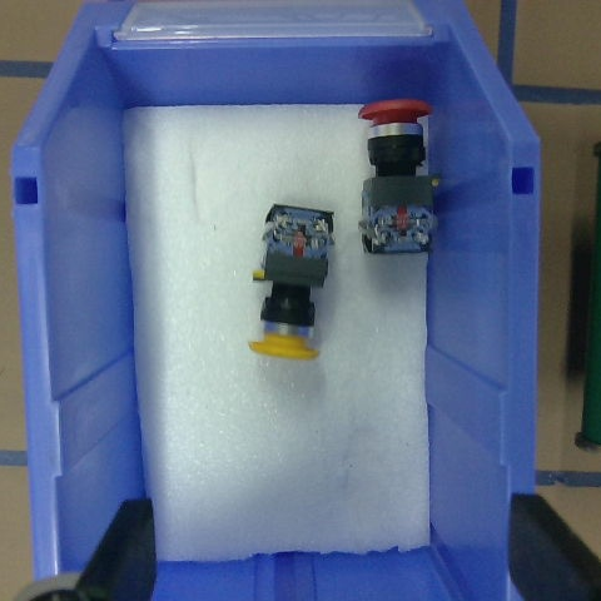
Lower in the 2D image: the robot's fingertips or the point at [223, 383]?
In the 2D image, the robot's fingertips appear lower than the point at [223, 383].
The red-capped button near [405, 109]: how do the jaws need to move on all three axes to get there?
The fingertips will meet the red-capped button near [405, 109] after a gripper-frame move of 50 millimetres right, 141 millimetres up and 158 millimetres forward.
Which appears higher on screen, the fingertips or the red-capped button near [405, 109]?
The red-capped button near [405, 109] is higher in the image.
